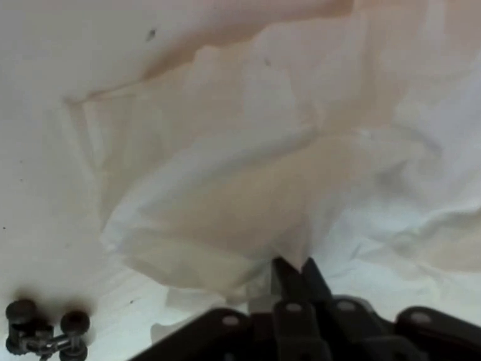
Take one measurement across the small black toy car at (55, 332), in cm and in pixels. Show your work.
Physical span ≈ 3.5 cm
Endpoints: (8, 328), (84, 335)
Span in the image = √((84 - 8)² + (335 - 328)²) = 76 px
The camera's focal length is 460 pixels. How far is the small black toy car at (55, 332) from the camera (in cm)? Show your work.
Depth = focal length × physical span / span in the image = 460 × 3.5 / 76 = 21.2 cm
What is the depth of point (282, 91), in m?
0.158
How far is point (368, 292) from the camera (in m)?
0.191
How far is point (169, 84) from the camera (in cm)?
16.4
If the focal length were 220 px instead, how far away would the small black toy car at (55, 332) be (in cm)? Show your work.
Depth = focal length × physical span / span in the image = 220 × 3.5 / 76 = 10.1 cm
